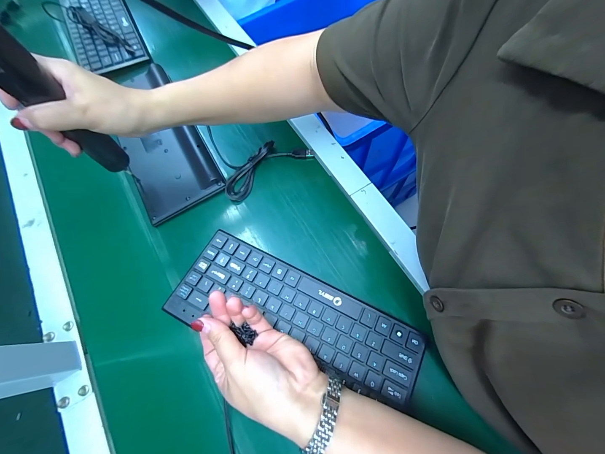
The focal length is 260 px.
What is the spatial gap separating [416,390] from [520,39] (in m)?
0.323

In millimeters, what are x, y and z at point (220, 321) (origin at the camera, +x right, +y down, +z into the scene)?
(-80, 92, 253)

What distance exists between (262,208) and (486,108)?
287mm

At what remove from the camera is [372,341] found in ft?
0.998

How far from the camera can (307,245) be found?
1.204ft

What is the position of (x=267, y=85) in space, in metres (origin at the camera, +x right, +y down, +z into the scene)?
(-0.042, -0.171, 0.316)

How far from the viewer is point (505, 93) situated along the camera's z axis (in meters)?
0.166

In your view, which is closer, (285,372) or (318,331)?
(285,372)

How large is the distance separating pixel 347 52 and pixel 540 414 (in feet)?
1.101

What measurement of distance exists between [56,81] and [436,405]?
508 millimetres

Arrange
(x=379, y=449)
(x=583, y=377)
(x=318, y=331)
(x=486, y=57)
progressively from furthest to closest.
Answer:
1. (x=318, y=331)
2. (x=379, y=449)
3. (x=486, y=57)
4. (x=583, y=377)

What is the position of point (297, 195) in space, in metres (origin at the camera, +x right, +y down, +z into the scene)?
(-0.007, -0.048, 0.396)

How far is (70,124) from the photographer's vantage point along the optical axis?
0.843 ft

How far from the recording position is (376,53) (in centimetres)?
24.3

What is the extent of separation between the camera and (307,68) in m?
0.306

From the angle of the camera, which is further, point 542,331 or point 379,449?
point 379,449

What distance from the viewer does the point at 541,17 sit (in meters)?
0.137

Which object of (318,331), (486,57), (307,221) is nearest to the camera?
(486,57)

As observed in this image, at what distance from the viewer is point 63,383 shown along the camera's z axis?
1.022ft

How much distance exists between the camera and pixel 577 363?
15.0 centimetres

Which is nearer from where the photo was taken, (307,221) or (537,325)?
(537,325)

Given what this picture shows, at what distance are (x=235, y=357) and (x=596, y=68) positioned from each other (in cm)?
29.0

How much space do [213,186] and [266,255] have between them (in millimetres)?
137
